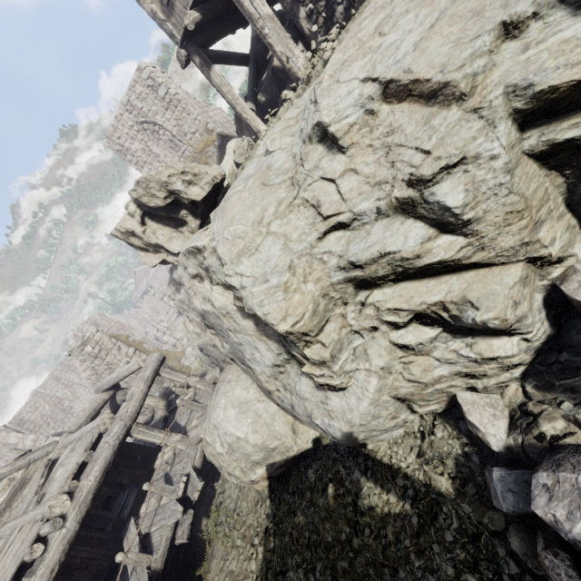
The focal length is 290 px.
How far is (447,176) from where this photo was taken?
3625 mm

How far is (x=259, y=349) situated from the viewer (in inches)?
275

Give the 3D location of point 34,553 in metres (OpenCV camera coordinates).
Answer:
(-5.35, 5.48, 6.06)

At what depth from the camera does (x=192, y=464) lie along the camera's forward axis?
9.04m

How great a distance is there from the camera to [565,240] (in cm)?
378

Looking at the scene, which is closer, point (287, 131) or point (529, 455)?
point (529, 455)

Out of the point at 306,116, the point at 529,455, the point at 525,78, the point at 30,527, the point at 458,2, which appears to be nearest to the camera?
the point at 525,78

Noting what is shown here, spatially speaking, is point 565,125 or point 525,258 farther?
point 525,258

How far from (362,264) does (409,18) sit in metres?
3.42

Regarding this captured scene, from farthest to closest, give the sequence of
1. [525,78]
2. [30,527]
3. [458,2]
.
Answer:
[30,527] > [458,2] > [525,78]

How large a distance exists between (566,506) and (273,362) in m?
5.02

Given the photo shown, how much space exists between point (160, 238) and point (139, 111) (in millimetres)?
15903

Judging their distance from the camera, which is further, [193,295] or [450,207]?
[193,295]

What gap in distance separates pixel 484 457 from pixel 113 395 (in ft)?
41.3

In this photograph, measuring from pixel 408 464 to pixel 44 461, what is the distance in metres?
10.4

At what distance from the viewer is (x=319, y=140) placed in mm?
4926

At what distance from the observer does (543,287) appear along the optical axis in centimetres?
408

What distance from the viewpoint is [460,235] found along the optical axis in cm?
387

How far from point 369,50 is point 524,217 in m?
3.30

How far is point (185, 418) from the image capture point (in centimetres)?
1120

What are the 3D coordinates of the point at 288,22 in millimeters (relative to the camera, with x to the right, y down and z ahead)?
(-73, -8657, 9375)

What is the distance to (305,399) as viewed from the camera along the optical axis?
21.2 feet

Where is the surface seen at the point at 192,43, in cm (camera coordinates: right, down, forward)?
(-281, -706, 829)
